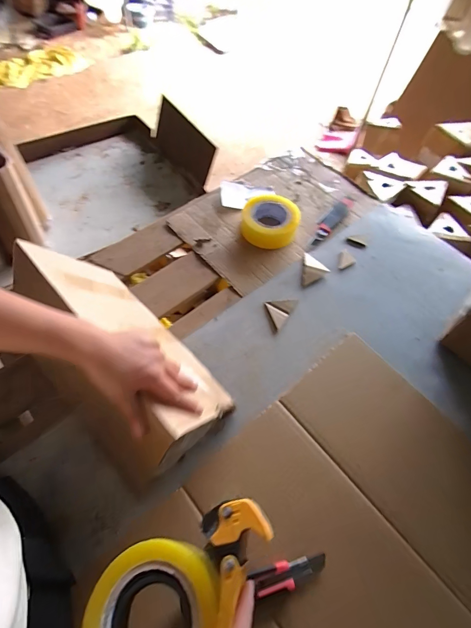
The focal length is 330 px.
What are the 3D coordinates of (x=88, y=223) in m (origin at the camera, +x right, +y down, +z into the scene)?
(-0.521, -0.321, 1.152)

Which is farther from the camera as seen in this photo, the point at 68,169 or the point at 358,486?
the point at 68,169

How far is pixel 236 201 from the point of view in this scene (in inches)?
30.07

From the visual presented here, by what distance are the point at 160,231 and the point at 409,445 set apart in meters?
0.64

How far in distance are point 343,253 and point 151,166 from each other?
0.97 meters

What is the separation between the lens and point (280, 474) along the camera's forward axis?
0.49m

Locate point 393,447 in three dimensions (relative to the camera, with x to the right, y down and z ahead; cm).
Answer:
(25.6, 21.7, 52.8)

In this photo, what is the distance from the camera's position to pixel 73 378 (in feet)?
1.80

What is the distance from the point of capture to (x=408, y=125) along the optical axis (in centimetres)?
163.0

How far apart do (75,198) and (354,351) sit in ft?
3.70

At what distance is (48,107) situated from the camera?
7.065 ft

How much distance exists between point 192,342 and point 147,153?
1111 mm

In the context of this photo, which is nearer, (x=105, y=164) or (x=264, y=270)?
(x=264, y=270)

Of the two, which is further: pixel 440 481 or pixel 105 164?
pixel 105 164

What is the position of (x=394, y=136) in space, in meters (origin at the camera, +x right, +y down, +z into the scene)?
(0.777, -0.868, 1.593)

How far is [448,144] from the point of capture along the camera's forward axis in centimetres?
155.0

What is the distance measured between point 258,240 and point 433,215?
104.0 centimetres

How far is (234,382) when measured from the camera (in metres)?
0.56

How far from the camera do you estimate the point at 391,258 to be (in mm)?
716

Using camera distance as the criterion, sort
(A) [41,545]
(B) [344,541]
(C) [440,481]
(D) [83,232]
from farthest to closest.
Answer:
1. (D) [83,232]
2. (C) [440,481]
3. (B) [344,541]
4. (A) [41,545]

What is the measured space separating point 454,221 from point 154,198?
1.22 metres

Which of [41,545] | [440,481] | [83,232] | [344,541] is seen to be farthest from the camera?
[83,232]

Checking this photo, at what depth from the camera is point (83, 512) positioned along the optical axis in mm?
449
